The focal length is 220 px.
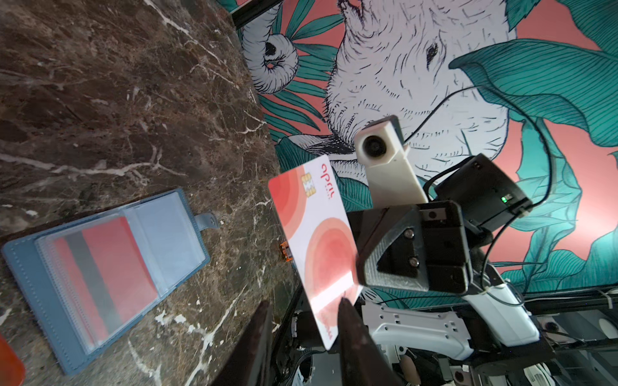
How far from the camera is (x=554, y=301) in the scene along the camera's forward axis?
59.0cm

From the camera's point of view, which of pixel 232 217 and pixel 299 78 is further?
pixel 299 78

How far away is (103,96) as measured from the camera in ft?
0.787

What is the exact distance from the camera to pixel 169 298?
24.9 cm

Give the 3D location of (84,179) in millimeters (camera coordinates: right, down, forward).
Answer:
(-207, -5, 205)

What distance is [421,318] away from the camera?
0.408 metres

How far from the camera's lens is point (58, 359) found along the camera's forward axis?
160 millimetres

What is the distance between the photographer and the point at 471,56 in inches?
21.57

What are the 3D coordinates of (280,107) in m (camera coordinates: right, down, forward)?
(-0.071, -0.239, 0.706)

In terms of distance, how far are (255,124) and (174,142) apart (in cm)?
28.1

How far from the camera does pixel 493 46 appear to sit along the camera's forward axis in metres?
0.532

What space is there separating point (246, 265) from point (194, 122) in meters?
0.246

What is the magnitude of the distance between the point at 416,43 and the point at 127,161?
2.247ft

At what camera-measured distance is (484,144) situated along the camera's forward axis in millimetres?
574

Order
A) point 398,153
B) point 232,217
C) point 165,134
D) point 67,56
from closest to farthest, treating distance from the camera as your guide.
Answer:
point 398,153
point 67,56
point 165,134
point 232,217

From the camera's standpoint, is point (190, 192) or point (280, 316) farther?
point (280, 316)

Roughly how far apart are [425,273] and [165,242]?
270mm
